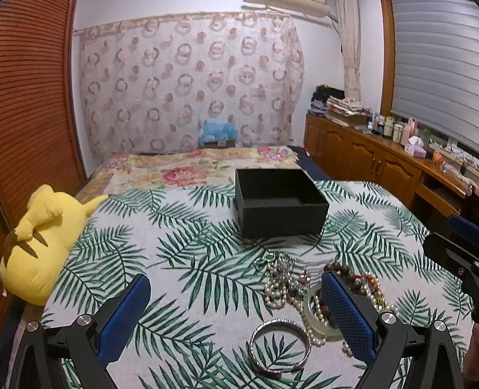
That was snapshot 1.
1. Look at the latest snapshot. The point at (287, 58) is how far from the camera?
1873 millimetres
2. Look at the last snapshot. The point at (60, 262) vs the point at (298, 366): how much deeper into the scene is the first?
260 millimetres
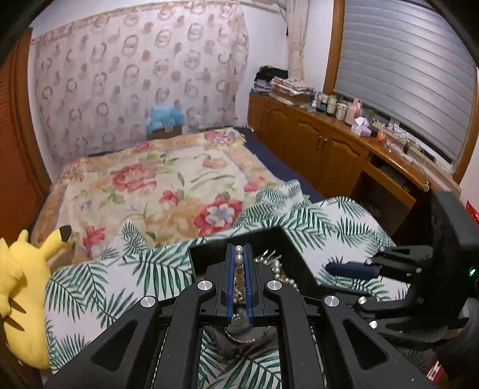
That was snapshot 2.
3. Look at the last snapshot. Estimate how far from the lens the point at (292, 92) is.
1355 millimetres
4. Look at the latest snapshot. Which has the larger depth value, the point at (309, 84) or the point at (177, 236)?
the point at (309, 84)
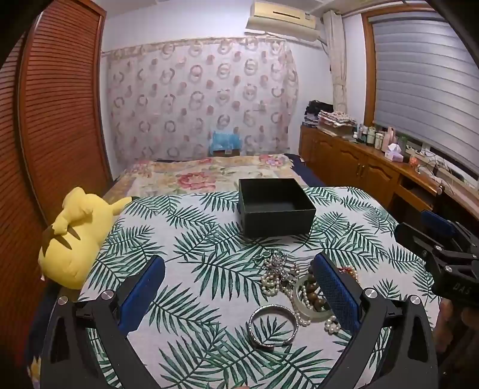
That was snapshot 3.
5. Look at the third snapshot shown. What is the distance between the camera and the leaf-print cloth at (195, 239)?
319 millimetres
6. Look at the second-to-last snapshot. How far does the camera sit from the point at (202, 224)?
656 millimetres
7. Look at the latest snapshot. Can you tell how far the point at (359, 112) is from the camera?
1551 millimetres
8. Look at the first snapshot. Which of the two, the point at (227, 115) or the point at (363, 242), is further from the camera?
the point at (227, 115)
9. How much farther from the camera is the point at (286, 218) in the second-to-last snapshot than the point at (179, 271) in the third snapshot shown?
78 millimetres
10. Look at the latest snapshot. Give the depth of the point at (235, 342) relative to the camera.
173 millimetres
